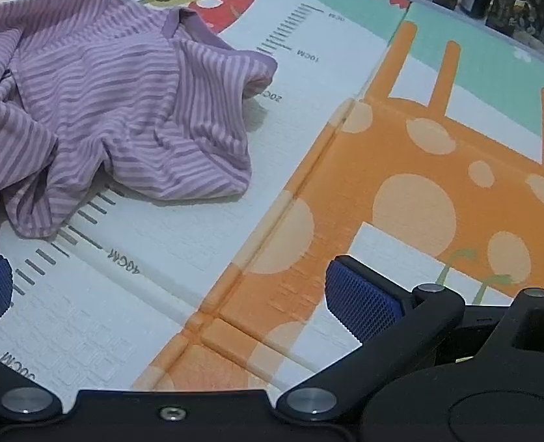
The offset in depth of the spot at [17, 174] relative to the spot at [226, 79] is -64 millimetres.
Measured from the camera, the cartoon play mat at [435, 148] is 457 millimetres away.
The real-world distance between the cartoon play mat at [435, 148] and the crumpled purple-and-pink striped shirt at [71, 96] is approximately 341 millimetres.
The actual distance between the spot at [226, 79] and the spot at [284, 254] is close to 145 millimetres.
